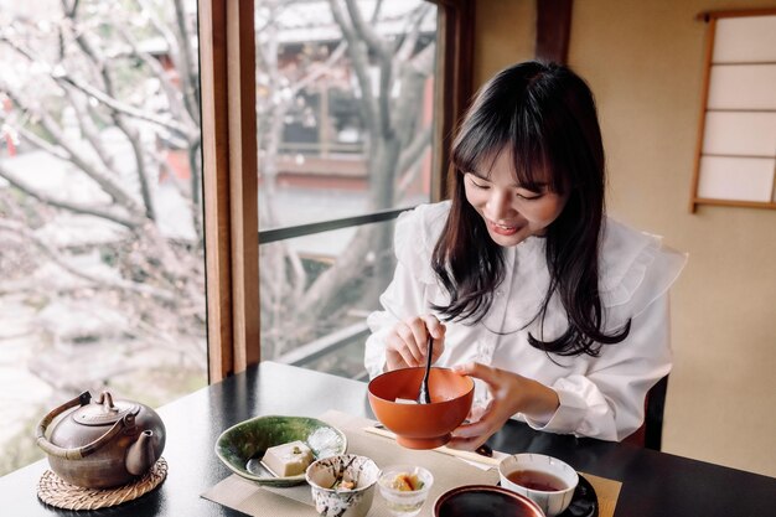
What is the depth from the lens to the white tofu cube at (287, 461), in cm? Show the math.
Edge pixels: (261, 459), (314, 459)
Real size across the line of sight ≈ 9.3 cm
Apparent size = 314 - 261 = 53 px
Focal length ≈ 610 px
Distance = focal length * real size / apparent size = 610 * 9.3 / 53 = 107.0 cm
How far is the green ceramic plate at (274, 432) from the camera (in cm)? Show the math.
Edge pixels: (214, 448), (346, 448)
Real size across the line of sight ≈ 25.5 cm
Apparent size = 346 - 214 = 132 px
Distance = focal length * real size / apparent size = 610 * 25.5 / 132 = 117.8 cm
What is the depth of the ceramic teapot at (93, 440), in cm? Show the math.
Edge pixels: (36, 438), (166, 438)
Real size across the line of sight ≈ 21.4 cm
Apparent size = 166 - 36 = 130 px
Distance = focal length * real size / apparent size = 610 * 21.4 / 130 = 100.4 cm
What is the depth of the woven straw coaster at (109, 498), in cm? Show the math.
Edge pixels: (37, 492), (165, 479)
Real size across the line of sight ≈ 21.3 cm
Apparent size = sqrt((165 - 37)^2 + (492 - 479)^2) = 129 px
Distance = focal length * real size / apparent size = 610 * 21.3 / 129 = 100.7 cm
